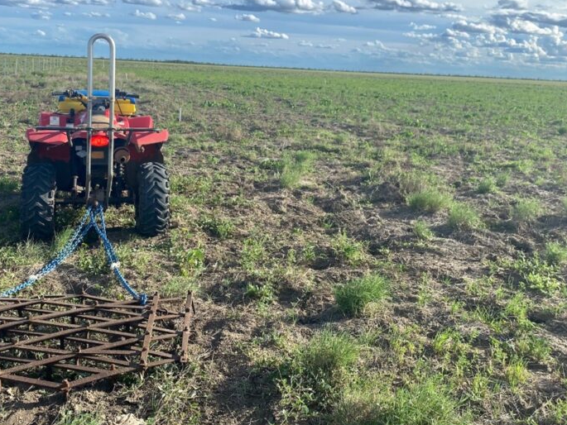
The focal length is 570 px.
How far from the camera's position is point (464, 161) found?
13.1 meters

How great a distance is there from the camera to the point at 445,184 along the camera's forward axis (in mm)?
10493

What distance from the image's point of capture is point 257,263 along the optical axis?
6203 millimetres

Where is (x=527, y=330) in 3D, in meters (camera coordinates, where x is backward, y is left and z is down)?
(-4.94, -2.09, 1.01)

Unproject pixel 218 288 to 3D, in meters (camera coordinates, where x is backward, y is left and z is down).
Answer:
(-5.53, 0.62, 0.73)

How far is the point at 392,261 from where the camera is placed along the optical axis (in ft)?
21.3

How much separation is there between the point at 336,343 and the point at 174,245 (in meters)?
2.95

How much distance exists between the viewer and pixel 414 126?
2000 cm

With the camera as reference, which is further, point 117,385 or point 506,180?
point 506,180

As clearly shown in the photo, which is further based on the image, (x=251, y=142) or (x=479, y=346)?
(x=251, y=142)

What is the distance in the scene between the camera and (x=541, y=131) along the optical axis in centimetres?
2032

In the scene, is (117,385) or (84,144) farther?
(84,144)

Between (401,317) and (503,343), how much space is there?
86 cm

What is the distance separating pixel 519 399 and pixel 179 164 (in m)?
8.49

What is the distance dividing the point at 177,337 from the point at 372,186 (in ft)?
20.5

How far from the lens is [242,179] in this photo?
10.2 metres

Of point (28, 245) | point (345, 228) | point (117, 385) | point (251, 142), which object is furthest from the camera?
point (251, 142)

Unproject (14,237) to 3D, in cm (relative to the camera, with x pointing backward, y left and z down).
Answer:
(-635, 298, 28)

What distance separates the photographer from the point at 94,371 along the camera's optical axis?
3665 mm

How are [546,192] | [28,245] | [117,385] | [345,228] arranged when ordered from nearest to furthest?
[117,385]
[28,245]
[345,228]
[546,192]

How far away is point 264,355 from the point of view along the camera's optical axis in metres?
4.29

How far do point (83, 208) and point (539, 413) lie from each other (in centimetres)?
580

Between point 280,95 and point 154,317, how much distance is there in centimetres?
2850
